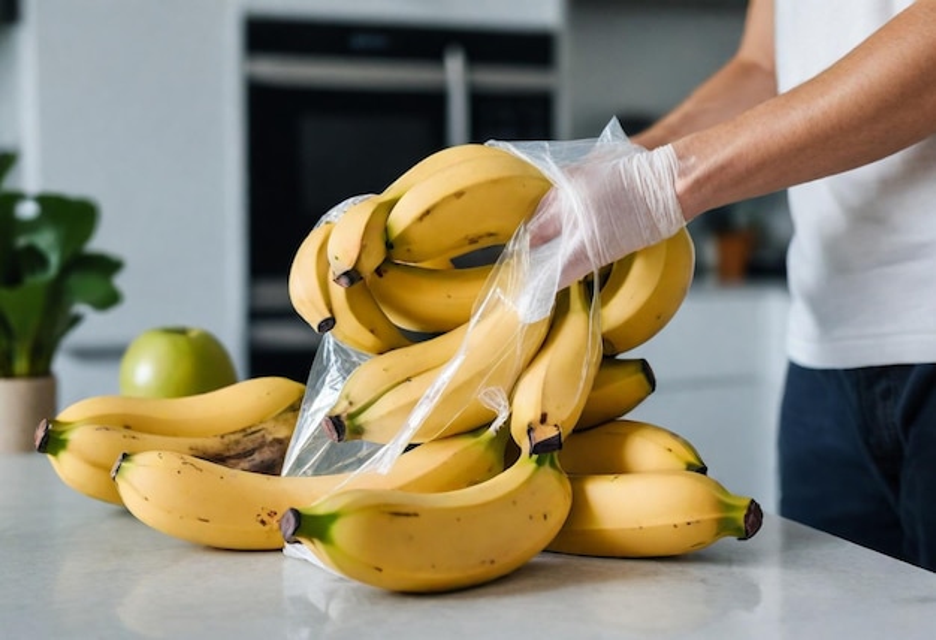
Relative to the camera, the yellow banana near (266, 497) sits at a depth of 1125 millimeters.
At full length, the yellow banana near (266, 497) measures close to 227 millimeters.
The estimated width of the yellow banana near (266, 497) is 41 millimeters.
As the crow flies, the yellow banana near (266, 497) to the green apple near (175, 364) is 273 millimeters.
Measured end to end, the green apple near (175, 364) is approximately 82 millimeters.
